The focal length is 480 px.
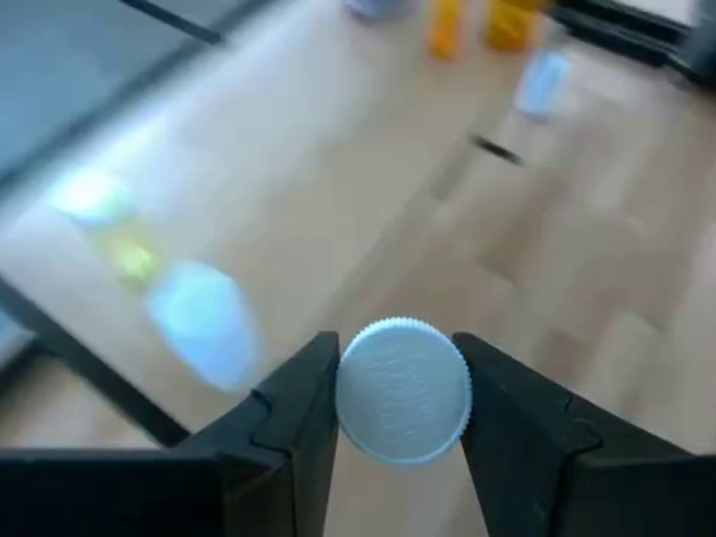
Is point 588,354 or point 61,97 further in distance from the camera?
point 61,97

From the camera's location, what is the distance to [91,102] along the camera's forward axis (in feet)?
6.080

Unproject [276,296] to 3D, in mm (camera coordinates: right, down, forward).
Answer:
(-42, 14, 251)

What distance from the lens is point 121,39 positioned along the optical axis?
2.080 m

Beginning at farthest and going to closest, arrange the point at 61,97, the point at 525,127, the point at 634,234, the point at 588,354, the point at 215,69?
the point at 61,97
the point at 525,127
the point at 634,234
the point at 588,354
the point at 215,69

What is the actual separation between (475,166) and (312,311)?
31.9cm

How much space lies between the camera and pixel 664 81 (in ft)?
1.880

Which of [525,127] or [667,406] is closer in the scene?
[667,406]

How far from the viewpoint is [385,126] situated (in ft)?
1.047

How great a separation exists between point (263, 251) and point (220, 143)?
0.302 feet

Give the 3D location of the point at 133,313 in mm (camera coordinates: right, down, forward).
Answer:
(-114, 23, 245)

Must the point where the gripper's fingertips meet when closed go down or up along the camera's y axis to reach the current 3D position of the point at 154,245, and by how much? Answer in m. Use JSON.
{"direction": "up", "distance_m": 0.033}

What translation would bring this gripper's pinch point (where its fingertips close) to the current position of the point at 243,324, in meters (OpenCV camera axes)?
(-0.057, 0.003, 0.086)

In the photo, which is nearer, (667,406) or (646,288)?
(667,406)

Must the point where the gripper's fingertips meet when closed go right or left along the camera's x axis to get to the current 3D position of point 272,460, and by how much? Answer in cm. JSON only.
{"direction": "left", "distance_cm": 2.0}

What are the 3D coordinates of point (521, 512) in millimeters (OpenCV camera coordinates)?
(25, 37, 72)

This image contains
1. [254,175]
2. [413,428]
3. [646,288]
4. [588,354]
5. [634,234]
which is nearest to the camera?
[413,428]

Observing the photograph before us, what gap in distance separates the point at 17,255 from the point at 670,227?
523 mm

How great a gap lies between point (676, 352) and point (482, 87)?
265 millimetres

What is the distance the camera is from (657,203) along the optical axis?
0.473m

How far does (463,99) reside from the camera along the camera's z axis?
333 mm

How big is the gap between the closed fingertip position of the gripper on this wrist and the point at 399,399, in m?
0.020

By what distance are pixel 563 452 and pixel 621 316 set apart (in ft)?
1.306

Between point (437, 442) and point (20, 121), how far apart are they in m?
2.214

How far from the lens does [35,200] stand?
0.938 feet

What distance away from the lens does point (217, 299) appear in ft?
0.600

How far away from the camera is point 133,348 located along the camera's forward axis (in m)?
0.235
